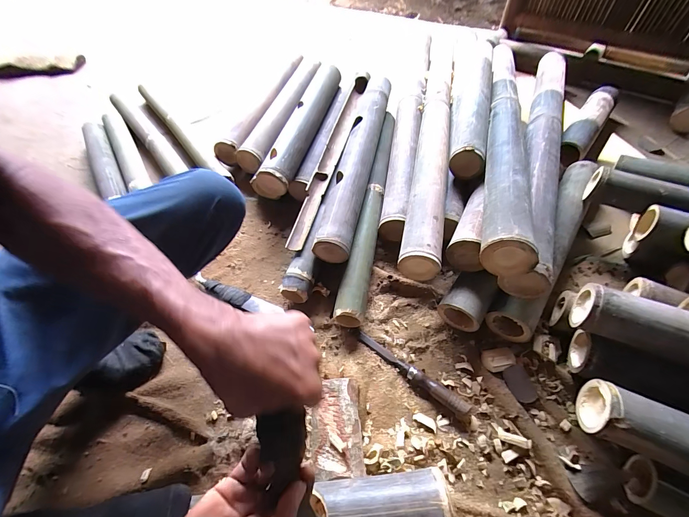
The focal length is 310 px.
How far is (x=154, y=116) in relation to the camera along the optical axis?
966mm

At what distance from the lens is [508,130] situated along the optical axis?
2.111 feet

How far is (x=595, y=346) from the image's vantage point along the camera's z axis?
469 millimetres

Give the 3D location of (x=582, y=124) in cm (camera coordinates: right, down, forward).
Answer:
(60.8, -34.2, 79.5)

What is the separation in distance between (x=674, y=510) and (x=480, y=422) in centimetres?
23.6

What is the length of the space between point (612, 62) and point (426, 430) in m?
1.35

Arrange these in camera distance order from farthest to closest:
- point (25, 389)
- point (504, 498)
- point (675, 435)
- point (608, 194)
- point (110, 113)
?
point (110, 113)
point (608, 194)
point (504, 498)
point (675, 435)
point (25, 389)

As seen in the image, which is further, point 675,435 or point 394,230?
point 394,230

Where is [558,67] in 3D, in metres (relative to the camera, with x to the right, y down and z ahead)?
(0.631, -0.561, 0.918)

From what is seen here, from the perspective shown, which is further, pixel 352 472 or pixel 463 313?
pixel 463 313

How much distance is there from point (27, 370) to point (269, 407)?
27.8 centimetres

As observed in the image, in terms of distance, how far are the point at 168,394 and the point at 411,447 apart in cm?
42.1

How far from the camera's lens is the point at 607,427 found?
1.289ft

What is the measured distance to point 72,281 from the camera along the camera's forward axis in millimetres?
271

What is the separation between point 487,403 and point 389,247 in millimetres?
350

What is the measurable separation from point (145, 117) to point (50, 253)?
35.22 inches

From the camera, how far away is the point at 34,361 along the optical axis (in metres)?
0.34

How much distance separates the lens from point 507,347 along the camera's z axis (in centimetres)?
56.4

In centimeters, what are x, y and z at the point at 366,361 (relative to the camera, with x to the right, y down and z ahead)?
(3.9, 18.7, 56.3)

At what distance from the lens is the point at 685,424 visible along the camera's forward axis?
14.94 inches

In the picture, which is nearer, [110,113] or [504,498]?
[504,498]

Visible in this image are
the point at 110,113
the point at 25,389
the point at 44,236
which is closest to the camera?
the point at 44,236

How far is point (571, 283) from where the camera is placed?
2.063 ft
